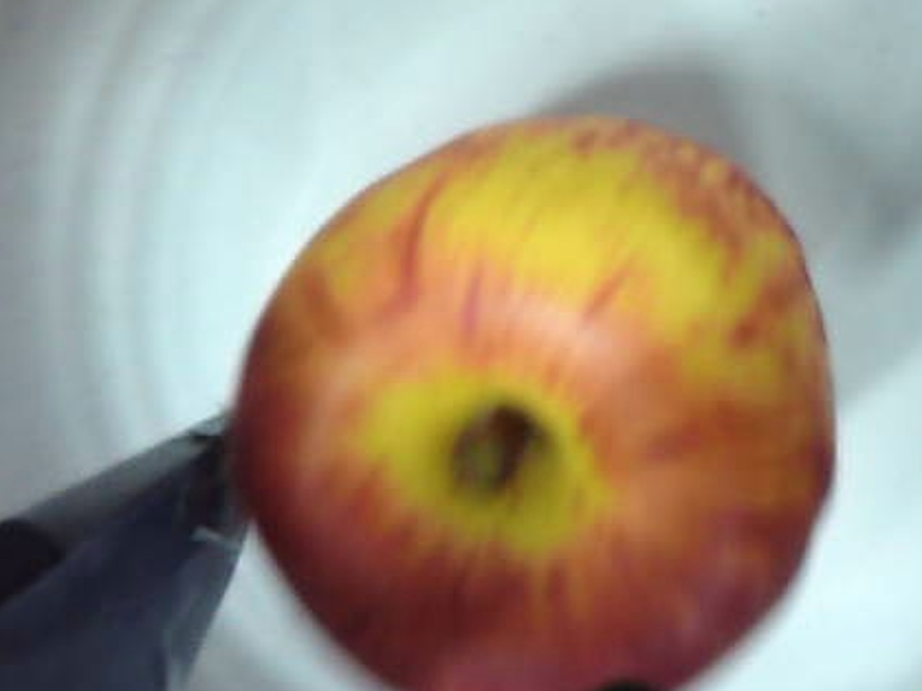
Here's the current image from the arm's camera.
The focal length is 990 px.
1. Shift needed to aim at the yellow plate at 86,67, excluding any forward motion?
74 mm to the left and 44 mm up.
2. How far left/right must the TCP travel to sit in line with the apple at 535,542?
Something like 7 mm to the left.
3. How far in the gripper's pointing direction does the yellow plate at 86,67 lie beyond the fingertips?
25 mm more.
